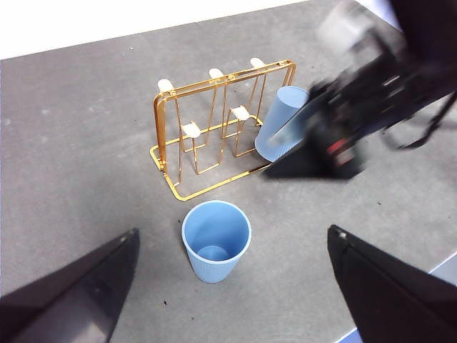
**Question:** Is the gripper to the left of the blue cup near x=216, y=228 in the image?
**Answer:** No

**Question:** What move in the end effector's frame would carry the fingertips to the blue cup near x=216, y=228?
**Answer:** Left by 23 mm; down by 155 mm; forward by 272 mm

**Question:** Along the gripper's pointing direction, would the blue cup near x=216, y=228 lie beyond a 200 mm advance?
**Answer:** Yes

